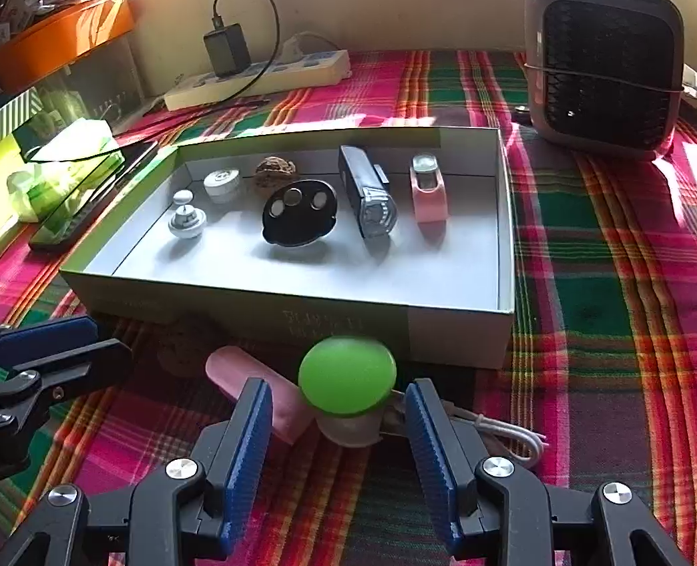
[request] The shallow open box at (505, 213) and the small torch at (368, 199): which of them is farther from the lens?
[reply] small torch
[request] Point (438, 47) and the plaid cloth at (672, 346): which of them is farther from the lens?
[reply] point (438, 47)
[request] Point (148, 157) and point (370, 318): which of them is farther from the lens?
[reply] point (148, 157)
[request] Point (353, 353) and point (566, 85): which of them is farther from the lens?
[reply] point (566, 85)
[request] The pink clip at (289, 409) and point (137, 406): which of them is farther from the lens?
[reply] point (137, 406)
[request] quick q: point (370, 81) under 270 mm from the cam?
[reply] No
